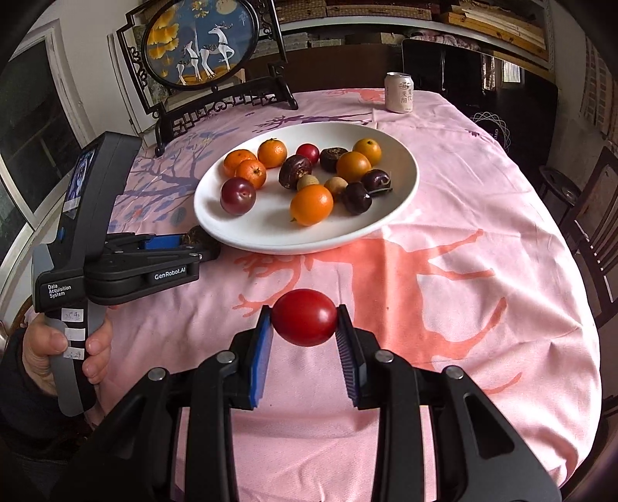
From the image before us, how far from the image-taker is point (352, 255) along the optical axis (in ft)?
0.666

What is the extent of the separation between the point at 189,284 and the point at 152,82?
1726 mm

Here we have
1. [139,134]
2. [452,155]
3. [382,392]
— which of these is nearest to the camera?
[382,392]

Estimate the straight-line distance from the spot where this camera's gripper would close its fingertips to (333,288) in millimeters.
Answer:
62

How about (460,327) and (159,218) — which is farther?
(159,218)

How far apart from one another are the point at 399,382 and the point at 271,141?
0.991ft

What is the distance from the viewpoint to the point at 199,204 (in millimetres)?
242

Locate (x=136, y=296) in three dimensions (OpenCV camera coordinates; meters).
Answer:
(-0.104, 0.027, 0.118)

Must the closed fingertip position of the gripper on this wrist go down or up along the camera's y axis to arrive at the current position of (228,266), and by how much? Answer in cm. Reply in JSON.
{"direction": "up", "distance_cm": 2.3}

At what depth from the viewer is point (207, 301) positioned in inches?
7.71

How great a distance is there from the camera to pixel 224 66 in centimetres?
44.7

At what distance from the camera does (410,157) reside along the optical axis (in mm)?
234

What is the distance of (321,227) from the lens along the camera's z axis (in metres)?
0.223

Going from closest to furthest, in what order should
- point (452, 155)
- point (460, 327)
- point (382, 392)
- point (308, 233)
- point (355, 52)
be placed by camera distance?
1. point (382, 392)
2. point (460, 327)
3. point (308, 233)
4. point (452, 155)
5. point (355, 52)

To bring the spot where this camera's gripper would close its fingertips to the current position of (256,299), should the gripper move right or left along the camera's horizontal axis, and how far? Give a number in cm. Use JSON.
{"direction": "left", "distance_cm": 4.2}

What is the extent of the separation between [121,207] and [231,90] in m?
0.404

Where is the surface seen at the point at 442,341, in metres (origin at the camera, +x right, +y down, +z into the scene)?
(0.097, 0.063, 0.141)

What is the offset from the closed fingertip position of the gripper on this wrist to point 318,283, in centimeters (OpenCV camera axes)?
(0.9, -1.1, 6.3)

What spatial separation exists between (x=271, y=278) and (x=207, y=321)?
0.219ft

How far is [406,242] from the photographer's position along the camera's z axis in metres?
0.202

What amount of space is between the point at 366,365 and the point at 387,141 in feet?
0.915

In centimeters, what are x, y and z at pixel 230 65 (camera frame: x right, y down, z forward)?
(-19.4, -48.2, 44.8)

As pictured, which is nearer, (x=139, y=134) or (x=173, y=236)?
(x=173, y=236)

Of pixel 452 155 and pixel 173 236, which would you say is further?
pixel 452 155

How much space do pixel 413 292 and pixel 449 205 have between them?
119mm

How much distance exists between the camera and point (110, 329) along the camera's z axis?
12.9 centimetres

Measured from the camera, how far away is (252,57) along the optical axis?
0.980m
